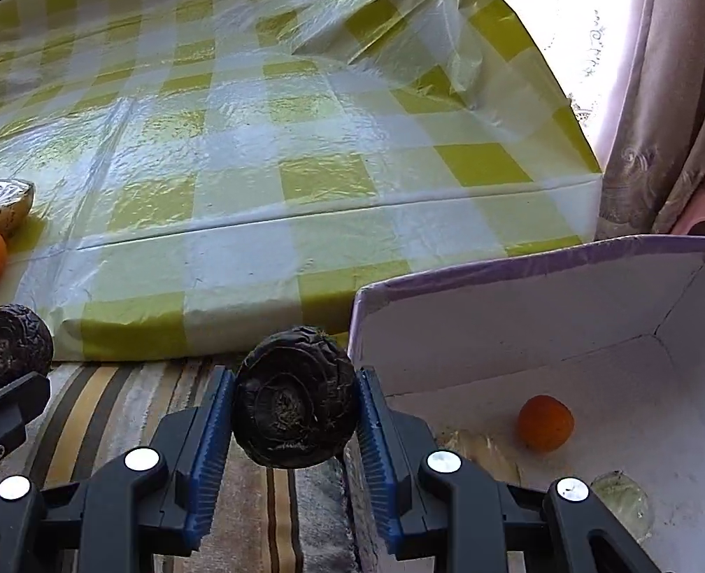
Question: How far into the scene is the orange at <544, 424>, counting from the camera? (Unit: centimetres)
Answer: Depth: 24.3 centimetres.

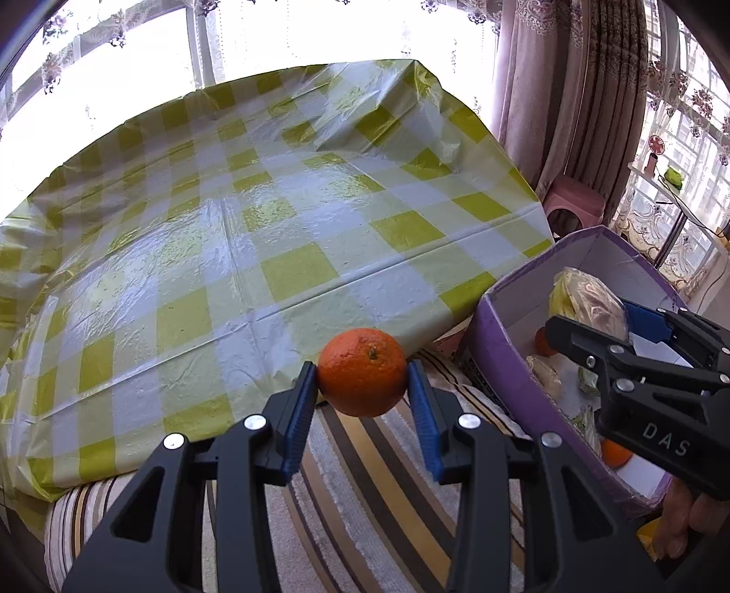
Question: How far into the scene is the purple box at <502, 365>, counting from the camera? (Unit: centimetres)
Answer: Depth: 18.5 centimetres.

